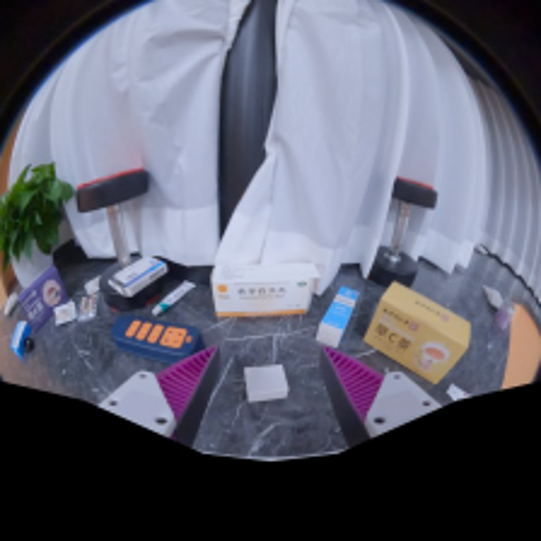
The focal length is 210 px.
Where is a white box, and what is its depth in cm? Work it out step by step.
Location: (288, 288)
Edge pixels: (213, 289), (312, 289)
Size in pixels = 312 - 213 = 99 px
True size ≈ 17.1 cm
Depth = focal length · true size / size in pixels = 210 · 17.1 / 99 = 36.3 cm
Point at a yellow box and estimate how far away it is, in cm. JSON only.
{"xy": [421, 334], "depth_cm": 23.6}
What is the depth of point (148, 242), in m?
0.419
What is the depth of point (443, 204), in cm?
47.1
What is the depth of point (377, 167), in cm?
35.9
